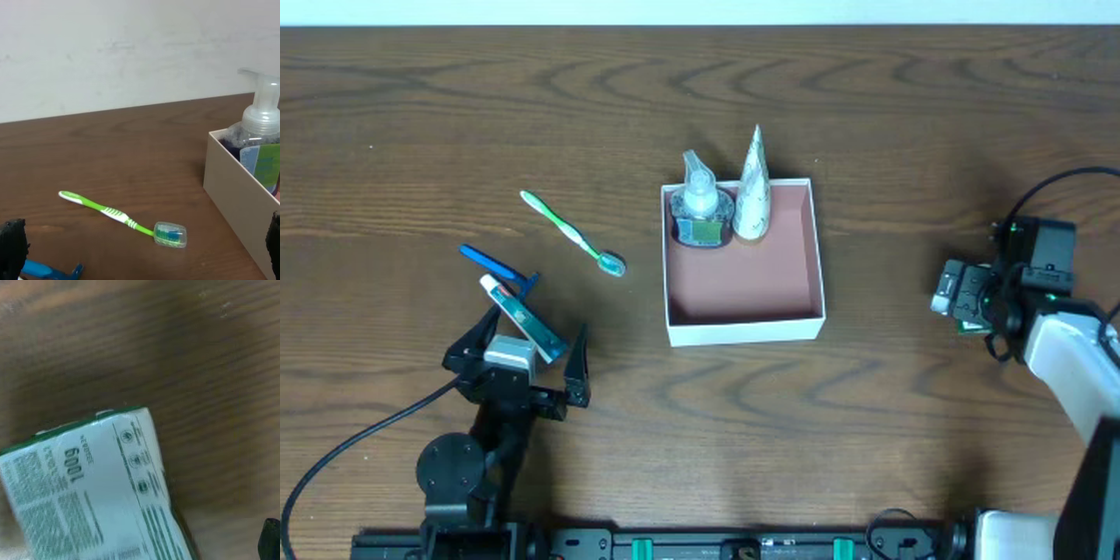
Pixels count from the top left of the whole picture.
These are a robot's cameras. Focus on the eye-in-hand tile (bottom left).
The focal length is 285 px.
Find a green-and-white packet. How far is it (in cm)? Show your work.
Pixel: (91, 512)
Edges: (28, 544), (169, 498)
Size in the image = √((169 - 28)² + (544 - 498)²) = 148 px
Actual size ≈ 4.8 cm
Depth = focal length × actual size / size in the image = 285 × 4.8 / 148 = 9.2 cm
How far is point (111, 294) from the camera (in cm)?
12.5
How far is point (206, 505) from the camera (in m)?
0.12
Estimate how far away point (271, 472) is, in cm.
12.4
